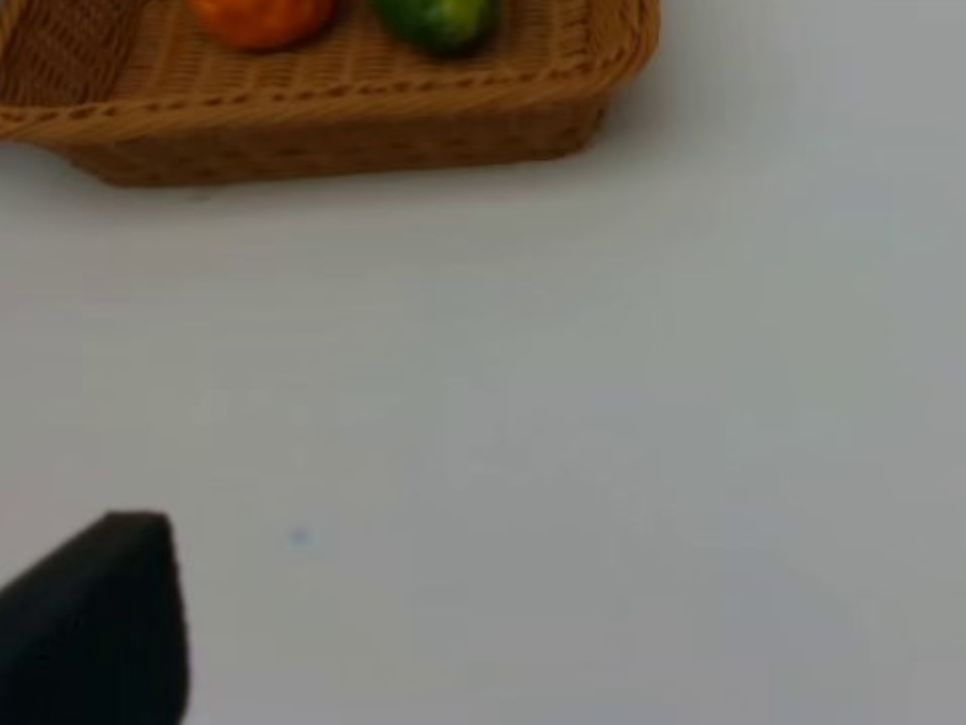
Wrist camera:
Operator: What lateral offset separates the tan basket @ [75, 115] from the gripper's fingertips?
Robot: 20.8 cm left
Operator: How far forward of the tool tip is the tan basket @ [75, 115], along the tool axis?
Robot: About 37.1 cm
